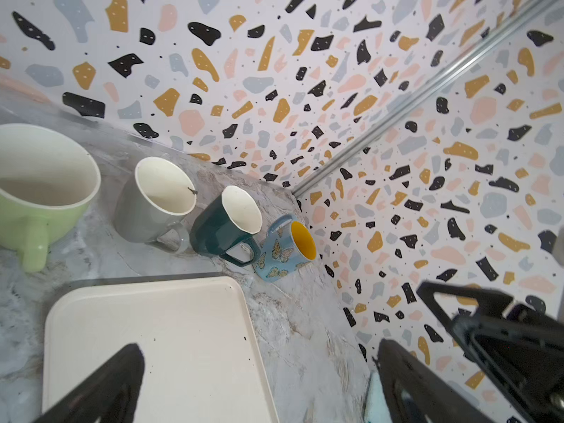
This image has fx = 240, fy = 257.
**Question:** quick q: the point at 476,348 under 9 centimeters from the cam?
A: No B: Yes
**Answer:** A

**Question:** distance from camera to the point at 36,253?
A: 17 centimeters B: 11 centimeters
**Answer:** A

**Question:** Say the depth of the point at 40,78.
A: 31 centimeters B: 16 centimeters
**Answer:** A

